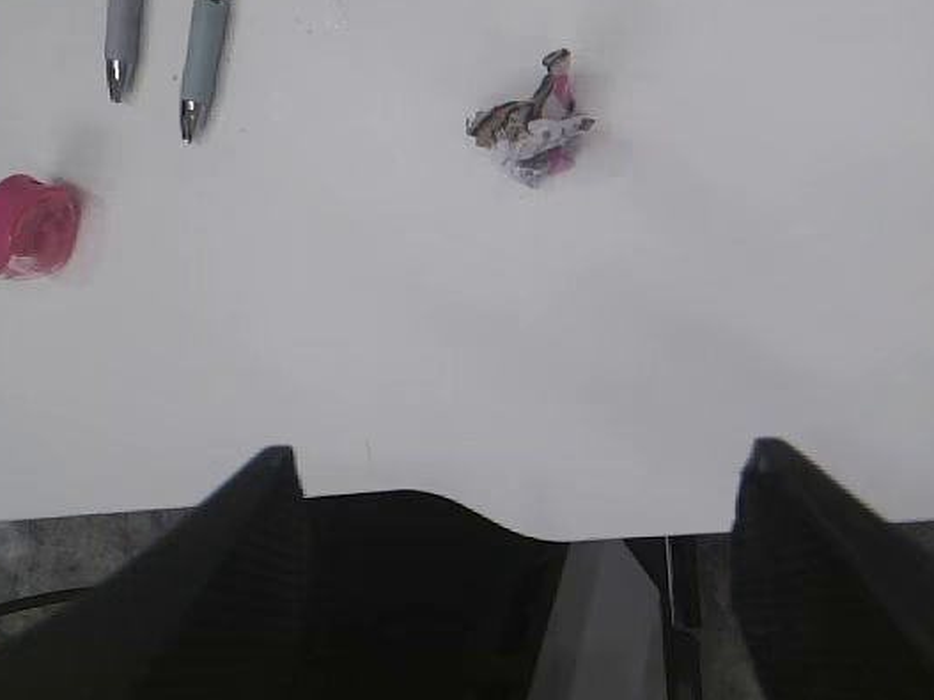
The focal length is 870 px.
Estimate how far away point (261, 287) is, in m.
0.349
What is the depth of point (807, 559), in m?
0.094
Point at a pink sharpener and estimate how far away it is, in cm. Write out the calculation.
Location: (23, 224)
Edge pixels: (14, 277), (35, 179)
Size in pixels = √((35 − 14)² + (277 − 179)²) = 100 px
Actual size ≈ 3.9 cm
Distance = focal length × actual size ÷ size in pixels = 870 × 3.9 ÷ 100 = 33.9 cm
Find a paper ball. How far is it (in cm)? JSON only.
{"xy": [530, 121], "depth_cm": 27.2}
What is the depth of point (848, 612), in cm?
8.5
